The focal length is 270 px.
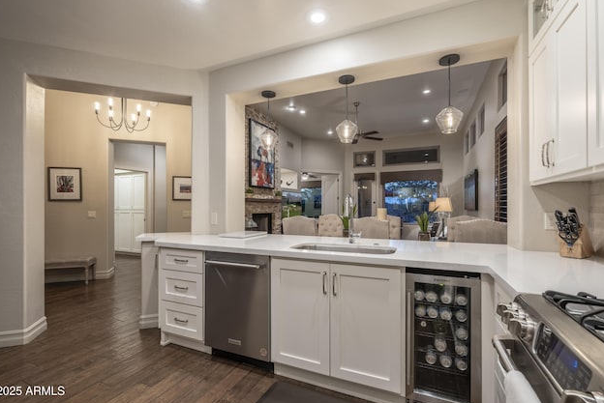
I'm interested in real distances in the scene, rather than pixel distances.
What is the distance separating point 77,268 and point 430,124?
7.53m

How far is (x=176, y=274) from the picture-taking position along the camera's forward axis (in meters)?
2.22

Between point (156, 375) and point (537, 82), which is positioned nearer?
point (537, 82)

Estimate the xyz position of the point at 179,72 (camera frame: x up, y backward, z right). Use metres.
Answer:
(1.36, -2.87, -1.30)

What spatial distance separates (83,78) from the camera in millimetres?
2554

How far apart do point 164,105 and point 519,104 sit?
15.8ft

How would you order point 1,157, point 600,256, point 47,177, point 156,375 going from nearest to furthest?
point 600,256
point 156,375
point 1,157
point 47,177

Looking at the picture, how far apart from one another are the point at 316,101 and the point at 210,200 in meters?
3.00

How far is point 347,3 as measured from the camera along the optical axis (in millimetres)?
1930

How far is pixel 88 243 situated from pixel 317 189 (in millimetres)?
6074

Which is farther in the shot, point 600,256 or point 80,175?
point 80,175

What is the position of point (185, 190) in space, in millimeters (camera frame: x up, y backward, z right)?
(201, -5145, -2225)

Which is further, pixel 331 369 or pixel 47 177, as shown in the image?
pixel 47 177

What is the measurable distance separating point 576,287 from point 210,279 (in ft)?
6.82

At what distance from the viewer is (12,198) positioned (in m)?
2.35

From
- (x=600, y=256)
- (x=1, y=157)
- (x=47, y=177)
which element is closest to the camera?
(x=600, y=256)

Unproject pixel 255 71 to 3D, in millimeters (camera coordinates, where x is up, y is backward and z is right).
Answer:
(1306, -2695, -468)

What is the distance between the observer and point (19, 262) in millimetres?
2352

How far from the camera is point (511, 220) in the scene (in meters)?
1.90

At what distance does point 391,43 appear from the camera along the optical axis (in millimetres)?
2119

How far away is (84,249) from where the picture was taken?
4.35m

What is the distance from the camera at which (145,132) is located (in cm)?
458

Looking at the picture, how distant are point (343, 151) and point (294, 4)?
626 centimetres
